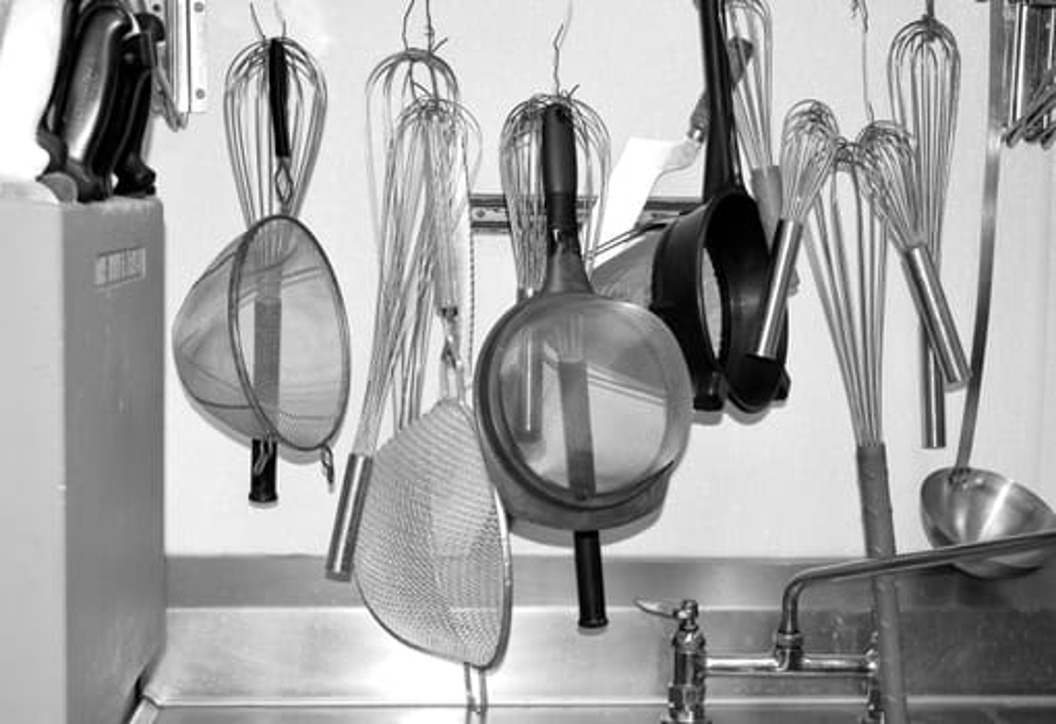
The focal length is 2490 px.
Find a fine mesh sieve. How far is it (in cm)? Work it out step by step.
Pixel: (437, 516)
Opposite edges: (433, 189), (475, 706)
Span in pixels = sqrt((475 - 433)**2 + (706 - 189)**2) = 519 px
Actual span ~ 41.0 cm
Distance = focal length * actual span / span in pixels = 2490 * 41.0 / 519 = 196.7 cm
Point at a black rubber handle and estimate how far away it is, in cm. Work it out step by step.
Pixel: (582, 487)
Opposite edges: (572, 360), (595, 627)
Span in pixels = sqrt((595 - 572)**2 + (627 - 360)**2) = 268 px
Actual span ~ 20.7 cm
Distance = focal length * actual span / span in pixels = 2490 * 20.7 / 268 = 192.3 cm
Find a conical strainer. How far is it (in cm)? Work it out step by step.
Pixel: (268, 338)
Opposite edges: (255, 224), (280, 443)
Span in pixels = sqrt((280 - 255)**2 + (443 - 224)**2) = 220 px
Actual span ~ 17.4 cm
Distance = focal length * actual span / span in pixels = 2490 * 17.4 / 220 = 196.9 cm
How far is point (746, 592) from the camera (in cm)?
207.6
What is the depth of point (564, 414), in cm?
193.5
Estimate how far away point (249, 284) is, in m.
1.94
